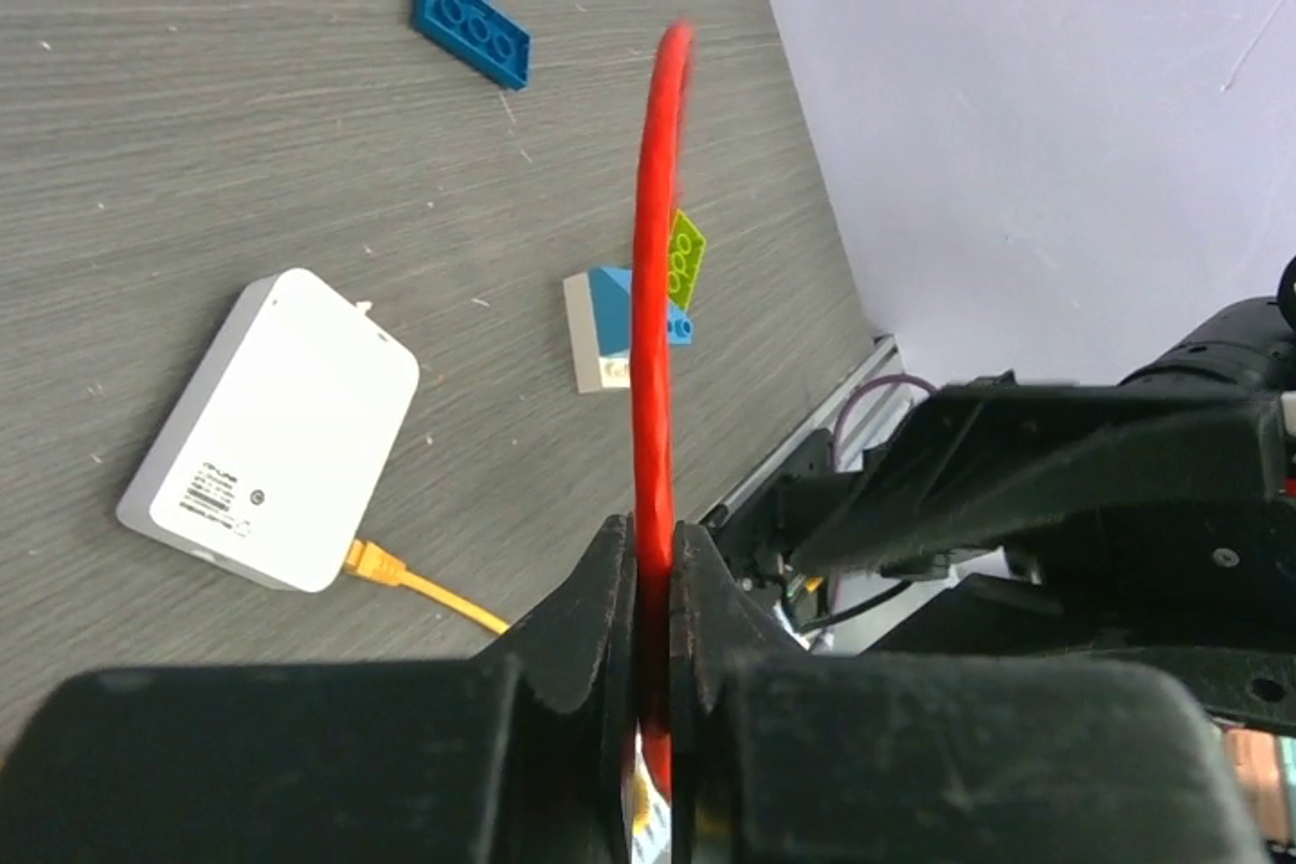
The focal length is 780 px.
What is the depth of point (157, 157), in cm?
27.3
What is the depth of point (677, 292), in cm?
47.5
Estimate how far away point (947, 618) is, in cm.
25.0
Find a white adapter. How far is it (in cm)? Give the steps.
Pixel: (256, 477)
Endpoints: (216, 562), (346, 301)
Size in pixels = sqrt((346 - 216)**2 + (562 - 301)**2) = 292 px
Actual size ~ 10.4 cm
Depth = focal length * actual size / size in pixels = 780 * 10.4 / 292 = 27.8 cm
